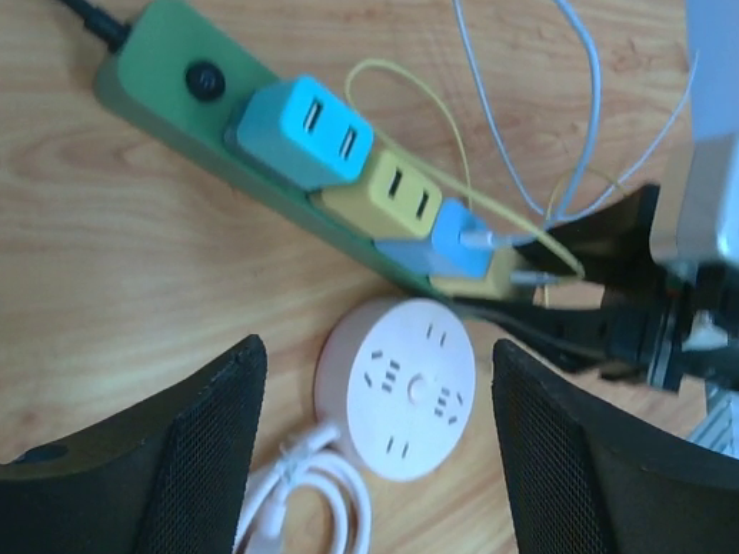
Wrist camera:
Operator: If air were blown at the green power strip from the photo's middle outward, which way would the green power strip be pushed, right or left?
Robot: left
Operator: To move the green power strip off the picture by the shortest route, should it be slid right or left?
Robot: left
Operator: If someone subtracted the length of the round white socket from the length of the blue plug near (296,127) and got a negative number, did they make an error?
Robot: no
Operator: Which of the round white socket or the blue plug near (296,127) would a compact lightbox more easily hold for photographing?
Robot: the blue plug
Operator: With a depth crop keeping only points farther than some threshold, which of the round white socket or the blue plug near (296,127) could be kept while the other is removed?
Robot: the round white socket
